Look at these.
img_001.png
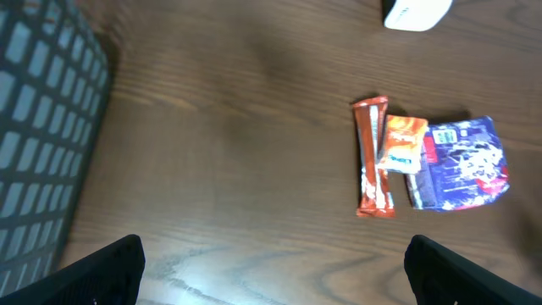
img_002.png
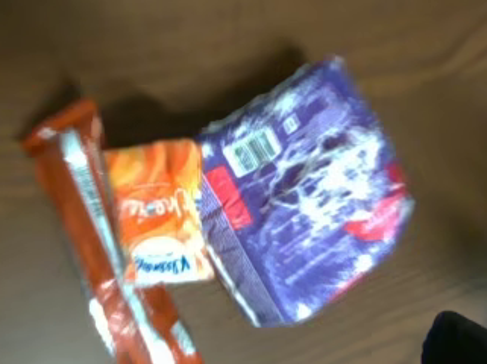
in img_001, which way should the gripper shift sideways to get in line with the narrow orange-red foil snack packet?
right
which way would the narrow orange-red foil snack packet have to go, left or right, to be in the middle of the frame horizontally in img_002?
right
